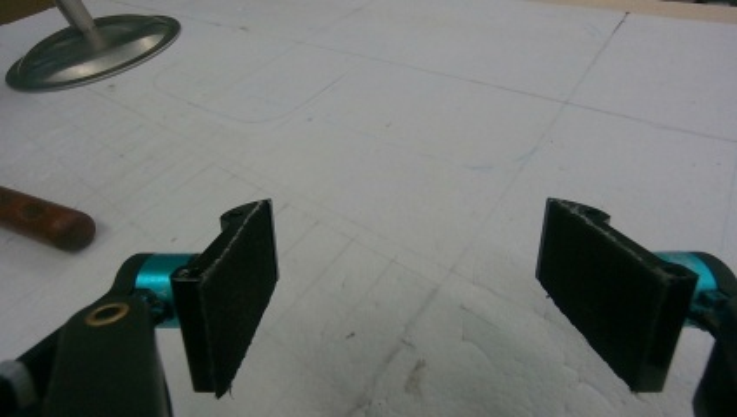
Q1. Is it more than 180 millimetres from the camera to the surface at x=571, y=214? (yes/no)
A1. no

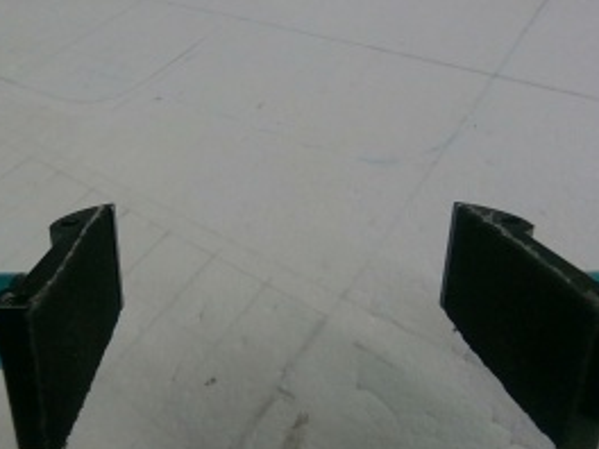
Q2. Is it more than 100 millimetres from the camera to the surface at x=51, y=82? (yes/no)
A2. yes

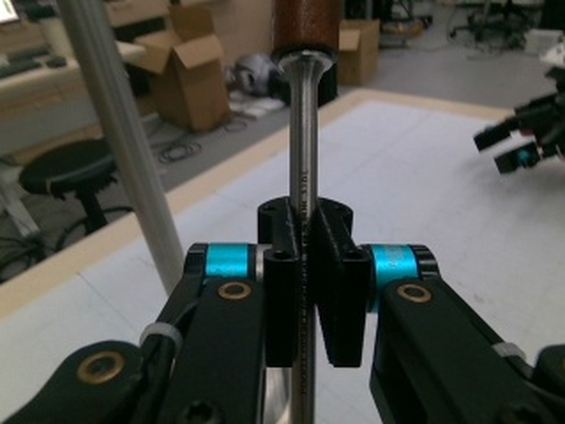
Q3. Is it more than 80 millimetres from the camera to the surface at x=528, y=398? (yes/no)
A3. no

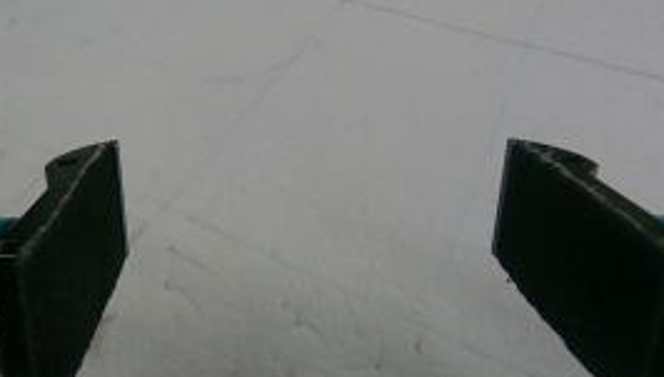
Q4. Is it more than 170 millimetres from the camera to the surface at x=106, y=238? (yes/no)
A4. no

